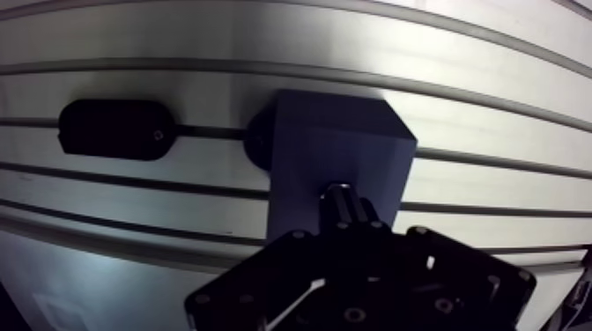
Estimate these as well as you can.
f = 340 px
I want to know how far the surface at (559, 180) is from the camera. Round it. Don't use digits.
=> Twenty-five centimetres
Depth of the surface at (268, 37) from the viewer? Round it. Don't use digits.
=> Twenty-one centimetres
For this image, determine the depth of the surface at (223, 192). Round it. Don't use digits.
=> Twenty-seven centimetres
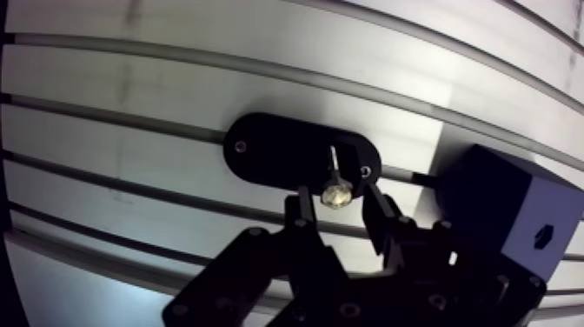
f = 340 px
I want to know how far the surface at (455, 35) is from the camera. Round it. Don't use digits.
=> Nineteen centimetres
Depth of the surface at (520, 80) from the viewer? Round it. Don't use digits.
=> Twenty centimetres
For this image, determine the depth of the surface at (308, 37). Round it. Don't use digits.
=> Twenty centimetres
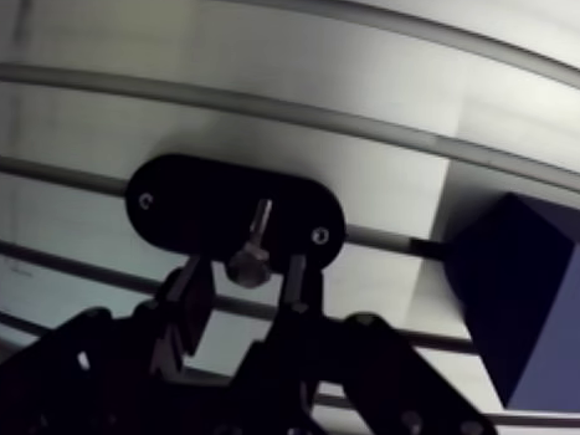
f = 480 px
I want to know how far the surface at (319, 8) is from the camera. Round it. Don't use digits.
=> Twenty centimetres
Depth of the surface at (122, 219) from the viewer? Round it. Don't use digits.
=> Twenty-three centimetres
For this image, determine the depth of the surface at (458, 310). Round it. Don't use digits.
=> Twenty-three centimetres
